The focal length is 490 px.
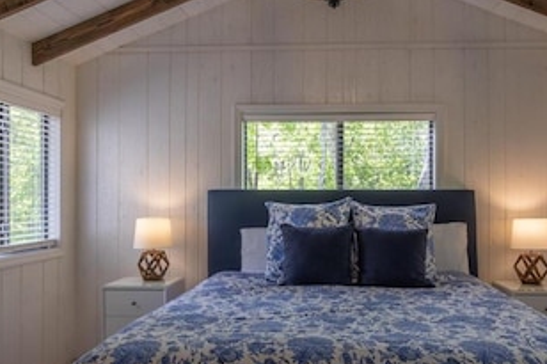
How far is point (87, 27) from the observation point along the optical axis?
359 cm

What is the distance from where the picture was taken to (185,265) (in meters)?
3.89

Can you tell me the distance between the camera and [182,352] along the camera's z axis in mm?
1660

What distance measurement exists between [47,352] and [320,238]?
2272 mm

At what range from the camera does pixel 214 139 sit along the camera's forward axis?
154 inches

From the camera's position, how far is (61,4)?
335 centimetres

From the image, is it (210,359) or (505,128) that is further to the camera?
(505,128)

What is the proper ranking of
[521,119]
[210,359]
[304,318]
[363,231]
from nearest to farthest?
[210,359] → [304,318] → [363,231] → [521,119]

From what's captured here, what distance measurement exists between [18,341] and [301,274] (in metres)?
2.02

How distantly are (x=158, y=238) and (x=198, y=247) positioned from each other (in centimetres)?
39

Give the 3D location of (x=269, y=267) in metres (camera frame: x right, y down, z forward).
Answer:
(-0.01, 0.53, 3.00)

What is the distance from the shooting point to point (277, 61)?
12.7 ft

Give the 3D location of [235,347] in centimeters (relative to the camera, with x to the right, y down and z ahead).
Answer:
(-12, 57, 167)

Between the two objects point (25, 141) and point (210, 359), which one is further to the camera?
point (25, 141)

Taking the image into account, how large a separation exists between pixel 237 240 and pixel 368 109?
1.42 meters

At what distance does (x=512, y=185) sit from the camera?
3.58 m

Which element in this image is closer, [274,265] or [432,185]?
[274,265]

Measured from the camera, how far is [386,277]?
8.78 ft

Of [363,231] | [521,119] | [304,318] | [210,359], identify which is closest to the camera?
[210,359]

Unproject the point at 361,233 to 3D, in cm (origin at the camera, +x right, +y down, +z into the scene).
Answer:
(54, 31, 286)

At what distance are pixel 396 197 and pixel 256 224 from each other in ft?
3.49

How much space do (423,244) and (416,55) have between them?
5.52 feet

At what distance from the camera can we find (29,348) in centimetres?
349
